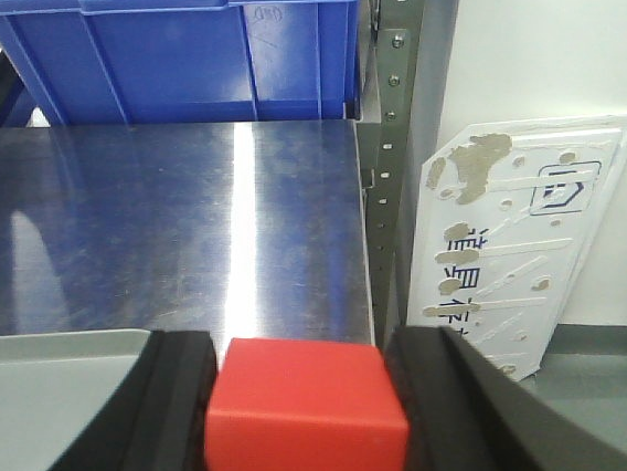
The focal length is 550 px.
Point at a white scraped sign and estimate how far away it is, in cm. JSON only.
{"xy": [514, 192], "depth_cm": 87.8}
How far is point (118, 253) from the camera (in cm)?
43.4
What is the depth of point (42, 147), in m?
0.55
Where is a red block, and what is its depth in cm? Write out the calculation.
Location: (308, 425)
Edges: (206, 420), (405, 420)
Span in the image = 405 - 206 = 199 px
Real span ≈ 3.1 cm
Distance from the camera = focal length * real span / span in the image = 550 * 3.1 / 199 = 8.6 cm
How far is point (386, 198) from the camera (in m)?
0.81
